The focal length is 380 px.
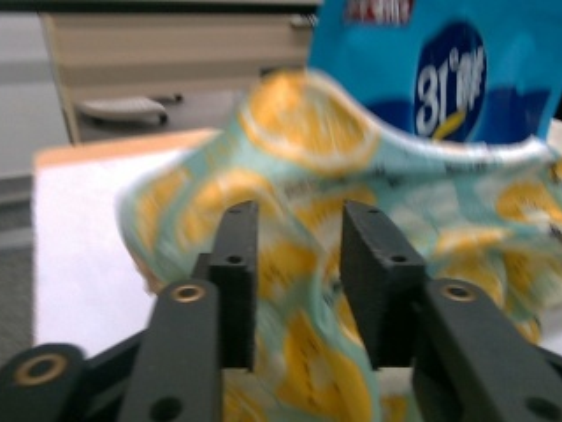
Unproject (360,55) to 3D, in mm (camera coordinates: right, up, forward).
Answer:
(33, 64, 158)

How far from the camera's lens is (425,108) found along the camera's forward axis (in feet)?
0.57

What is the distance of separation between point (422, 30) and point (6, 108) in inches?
58.58

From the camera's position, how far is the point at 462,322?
0.06 m

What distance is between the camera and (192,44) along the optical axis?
4.797ft

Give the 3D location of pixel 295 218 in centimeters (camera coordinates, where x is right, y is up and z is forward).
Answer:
(0.5, -0.3, 12.8)

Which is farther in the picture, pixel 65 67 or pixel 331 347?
pixel 65 67

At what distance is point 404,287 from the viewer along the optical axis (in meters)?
0.08

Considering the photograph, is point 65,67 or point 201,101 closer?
point 65,67

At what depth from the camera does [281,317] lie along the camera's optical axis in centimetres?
13.0

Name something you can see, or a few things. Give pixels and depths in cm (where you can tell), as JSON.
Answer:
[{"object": "bag", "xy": [302, 123]}, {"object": "blue pack", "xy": [459, 72], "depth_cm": 17.6}]

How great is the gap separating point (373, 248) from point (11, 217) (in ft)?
5.05

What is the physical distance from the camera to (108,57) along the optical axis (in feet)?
4.41

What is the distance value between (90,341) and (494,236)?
26.9 centimetres

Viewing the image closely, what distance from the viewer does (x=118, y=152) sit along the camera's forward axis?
1.758 ft

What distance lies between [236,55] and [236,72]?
0.07 metres

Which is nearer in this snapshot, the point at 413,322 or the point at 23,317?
the point at 413,322

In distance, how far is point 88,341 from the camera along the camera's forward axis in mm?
273
